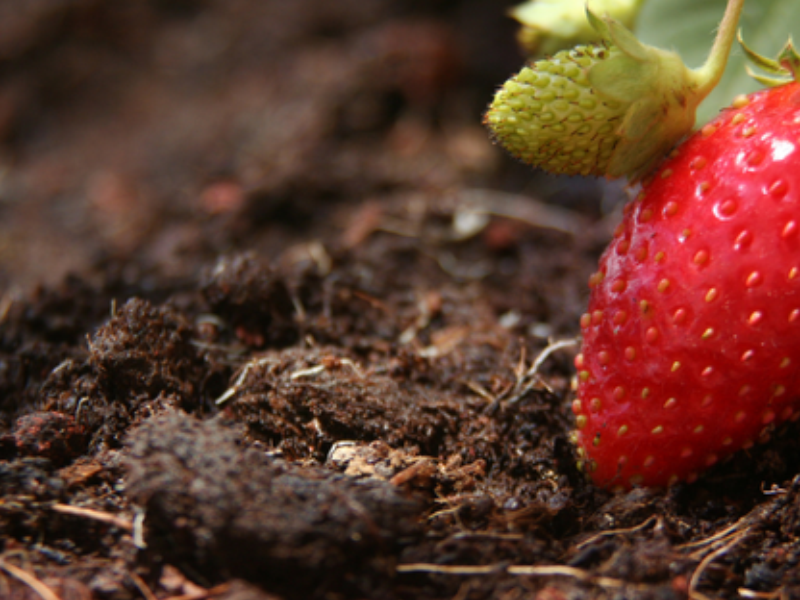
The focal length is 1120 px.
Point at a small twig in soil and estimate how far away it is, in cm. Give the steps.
Location: (510, 572)
Edges: (397, 566), (624, 581)
Span in pixels = sqrt((624 - 397)**2 + (581 - 566)**2) = 227 px
Actual span ~ 1.6 cm
Distance from the camera = focal length * actual span / span in pixels = 1120 * 1.6 / 227 = 7.9 cm
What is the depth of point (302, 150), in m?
0.151
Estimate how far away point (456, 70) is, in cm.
17.1
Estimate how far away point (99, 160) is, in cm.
17.3
